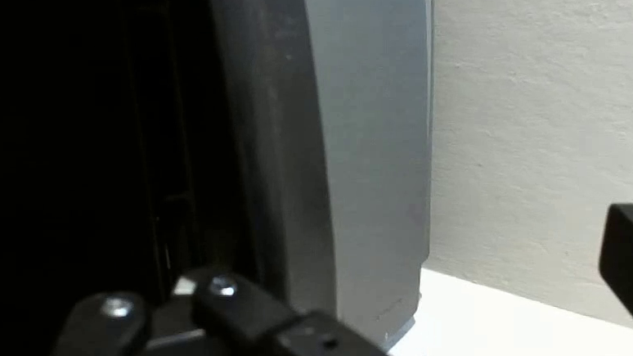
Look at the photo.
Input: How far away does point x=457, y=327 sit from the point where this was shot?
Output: approx. 23.4 in
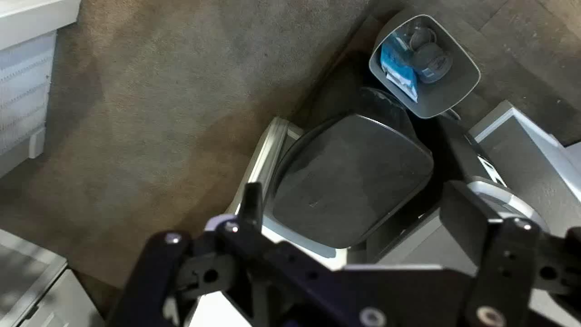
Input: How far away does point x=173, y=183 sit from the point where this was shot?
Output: approx. 63.2 in
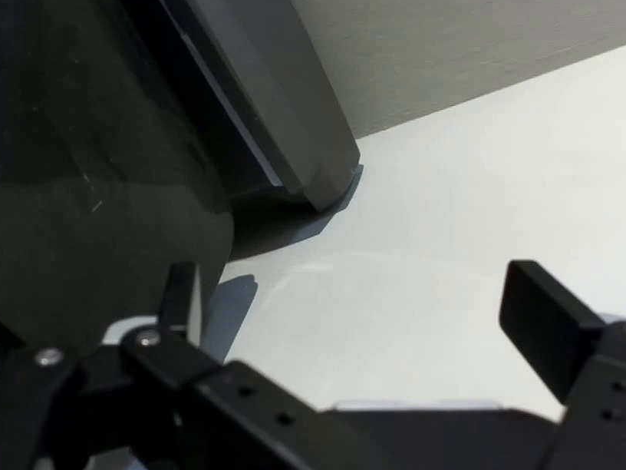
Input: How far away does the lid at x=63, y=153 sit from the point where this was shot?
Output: approx. 12.8 in
